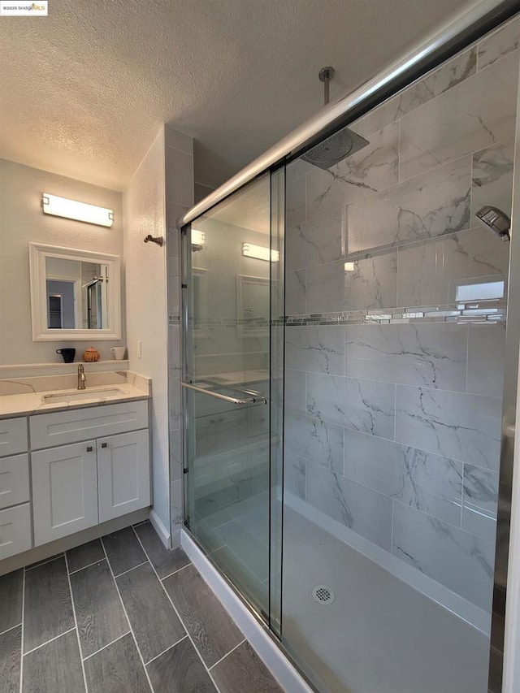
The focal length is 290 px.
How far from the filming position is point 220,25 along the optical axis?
1101 millimetres

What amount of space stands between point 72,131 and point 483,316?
7.68 feet

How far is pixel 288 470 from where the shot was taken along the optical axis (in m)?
2.15

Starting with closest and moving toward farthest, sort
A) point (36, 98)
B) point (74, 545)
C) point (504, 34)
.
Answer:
point (504, 34)
point (36, 98)
point (74, 545)

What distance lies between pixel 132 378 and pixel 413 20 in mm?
2483

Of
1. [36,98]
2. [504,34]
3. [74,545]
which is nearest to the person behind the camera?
[504,34]

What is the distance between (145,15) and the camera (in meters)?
1.06

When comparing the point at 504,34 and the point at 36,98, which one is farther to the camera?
the point at 36,98

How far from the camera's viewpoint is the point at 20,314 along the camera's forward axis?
200 centimetres

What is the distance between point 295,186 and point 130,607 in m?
2.55

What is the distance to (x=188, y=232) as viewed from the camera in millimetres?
1728

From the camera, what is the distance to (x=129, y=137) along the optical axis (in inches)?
68.2

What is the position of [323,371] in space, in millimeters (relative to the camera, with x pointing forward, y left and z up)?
(1871, -413, -163)

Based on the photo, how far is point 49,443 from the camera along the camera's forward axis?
5.31ft

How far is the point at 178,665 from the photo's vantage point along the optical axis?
113 cm

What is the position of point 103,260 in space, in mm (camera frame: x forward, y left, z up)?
(2283, 1237, 681)

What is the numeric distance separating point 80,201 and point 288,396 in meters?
2.18

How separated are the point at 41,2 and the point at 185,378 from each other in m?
1.63

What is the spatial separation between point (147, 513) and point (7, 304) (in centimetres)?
173

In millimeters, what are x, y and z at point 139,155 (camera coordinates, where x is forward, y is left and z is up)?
(1906, 796, 1260)

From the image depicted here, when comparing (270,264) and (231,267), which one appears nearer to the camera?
(270,264)

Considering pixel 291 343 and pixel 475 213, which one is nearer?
pixel 475 213

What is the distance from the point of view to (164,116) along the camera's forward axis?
1576 millimetres
